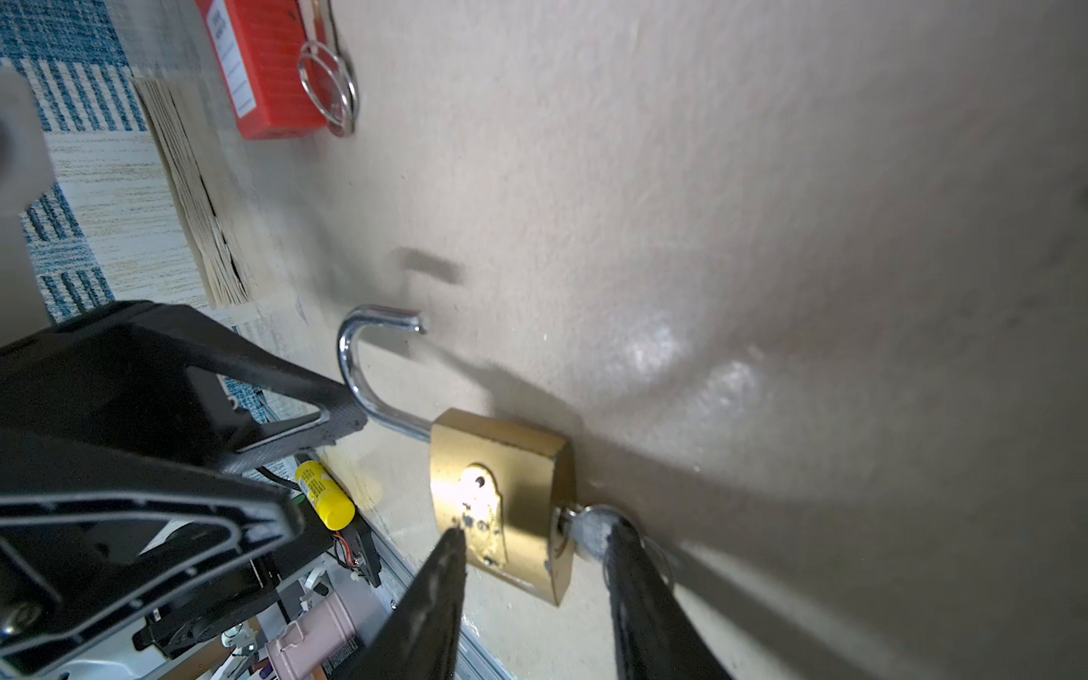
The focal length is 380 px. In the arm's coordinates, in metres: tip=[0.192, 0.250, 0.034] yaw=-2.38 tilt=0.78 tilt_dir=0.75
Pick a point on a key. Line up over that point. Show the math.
Key: at (591, 527)
Spot straight below the gripper: (542, 545)
Offset right in the image ≈ 0.007 m
Offset up in the image ≈ 0.003 m
Image right, in the arm's axes = (cos(yaw), sin(yaw)) = (cos(-2.38), sin(-2.38)) = (-0.724, -0.690)
Image up, in the arm's axes = (-sin(yaw), cos(yaw)) = (0.690, -0.724)
Move = offset right × image right + offset up × image up = 0.007 × (-0.724, -0.690) + 0.003 × (0.690, -0.724) = (-0.003, -0.007) m
New position = tip + move = (0.192, 0.250) + (-0.003, -0.007) = (0.189, 0.243) m
Distance to move = √((-0.003)² + (-0.007)²) = 0.008 m
Lined up already (within 0.02 m)? 0.008 < 0.02, so yes
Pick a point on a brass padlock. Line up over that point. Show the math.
Brass padlock: at (500, 471)
Spot straight below the gripper: (542, 545)
Offset right in the image ≈ -0.014 m
Offset up in the image ≈ 0.014 m
Image right, in the arm's axes = (cos(yaw), sin(yaw)) = (cos(-2.38), sin(-2.38)) = (-0.724, -0.690)
Image up, in the arm's axes = (-sin(yaw), cos(yaw)) = (0.690, -0.724)
Move = offset right × image right + offset up × image up = -0.014 × (-0.724, -0.690) + 0.014 × (0.690, -0.724) = (0.020, 0.000) m
New position = tip + move = (0.192, 0.250) + (0.020, 0.000) = (0.212, 0.250) m
Distance to move = √(0.020² + 0.000²) = 0.02000 m
Lined up already (within 0.02 m)? 0.02000 ≥ 0.02, so no
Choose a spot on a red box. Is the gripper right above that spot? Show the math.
Red box: at (265, 64)
Spot straight below the gripper: (542, 545)
Offset right in the image ≈ -0.119 m
Offset up in the image ≈ 0.105 m
Image right, in the arm's axes = (cos(yaw), sin(yaw)) = (cos(-2.38), sin(-2.38)) = (-0.724, -0.690)
Image up, in the arm's axes = (-sin(yaw), cos(yaw)) = (0.690, -0.724)
Move = offset right × image right + offset up × image up = -0.119 × (-0.724, -0.690) + 0.105 × (0.690, -0.724) = (0.159, 0.006) m
New position = tip + move = (0.192, 0.250) + (0.159, 0.006) = (0.351, 0.256) m
Distance to move = √(0.159² + 0.006²) = 0.159 m
Lined up (within 0.02 m)? 0.159 ≥ 0.02, so no
